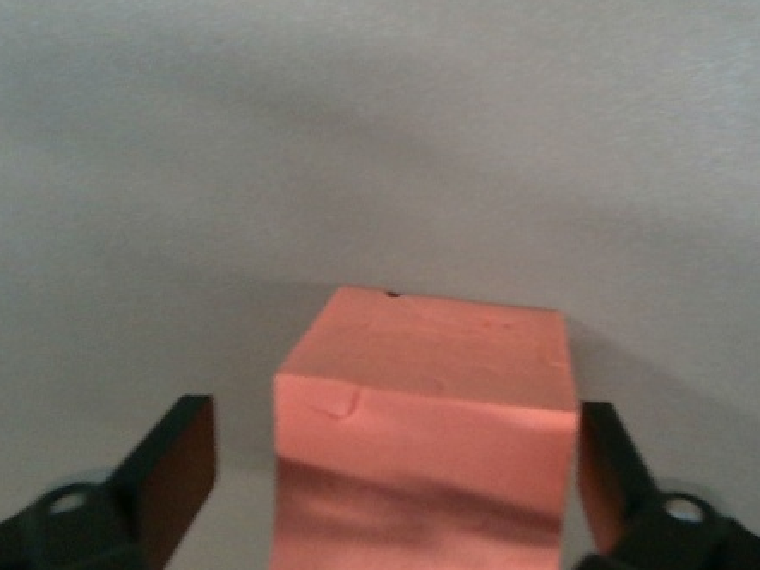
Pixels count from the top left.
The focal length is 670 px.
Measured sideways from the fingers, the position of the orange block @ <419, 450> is 0.6 centimetres to the right.
